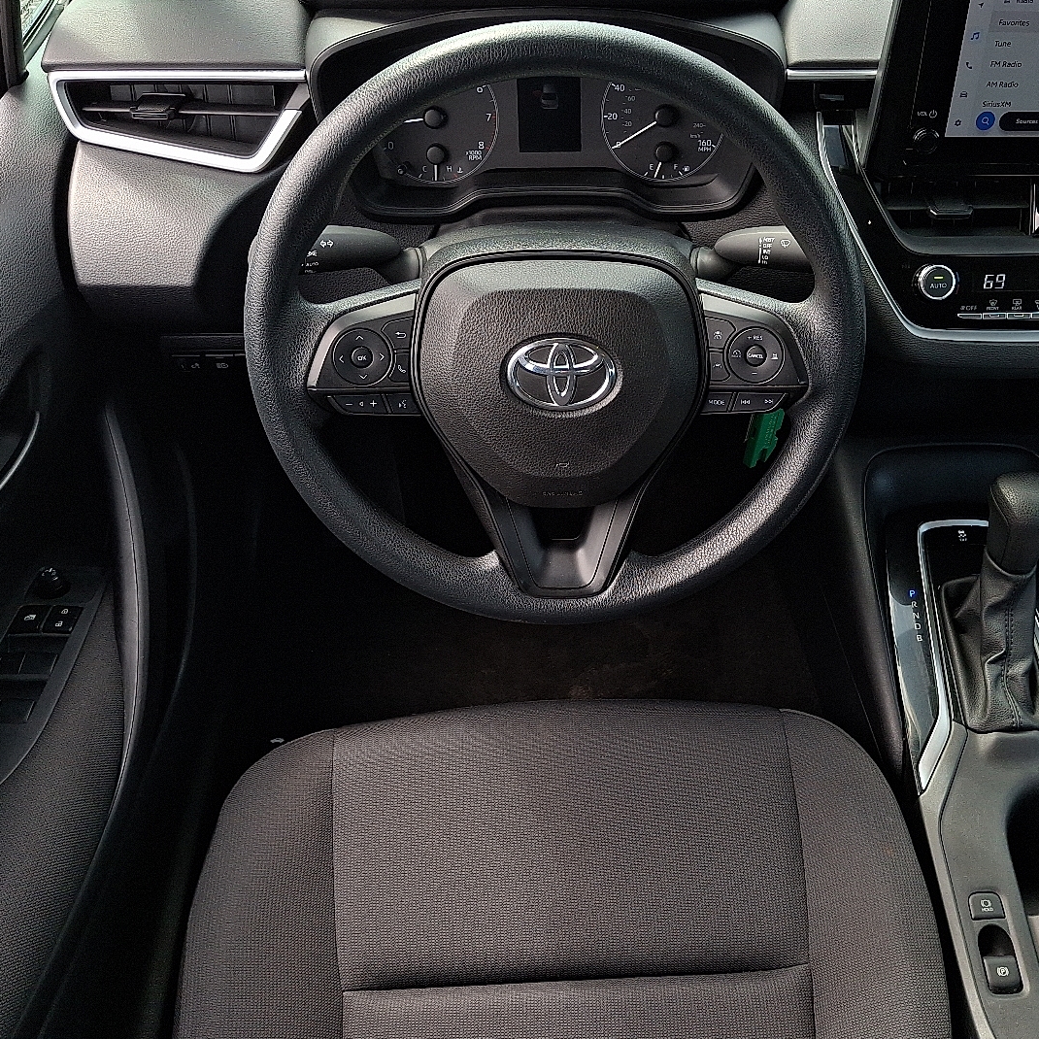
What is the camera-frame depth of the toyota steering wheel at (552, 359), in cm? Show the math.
Edge pixels: (244, 320), (864, 320)
True span across the line of sight ≈ 38.6 cm
Apparent span = 864 − 244 = 620 px
Focal length ≈ 1120 px
Depth = focal length × true span / apparent span = 1120 × 38.6 / 620 = 69.7 cm
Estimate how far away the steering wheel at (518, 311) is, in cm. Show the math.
Edge pixels: (245, 319), (864, 319)
True span across the line of sight ≈ 38.5 cm
Apparent span = 864 − 245 = 619 px
Depth = focal length × true span / apparent span = 1120 × 38.5 / 619 = 69.7 cm
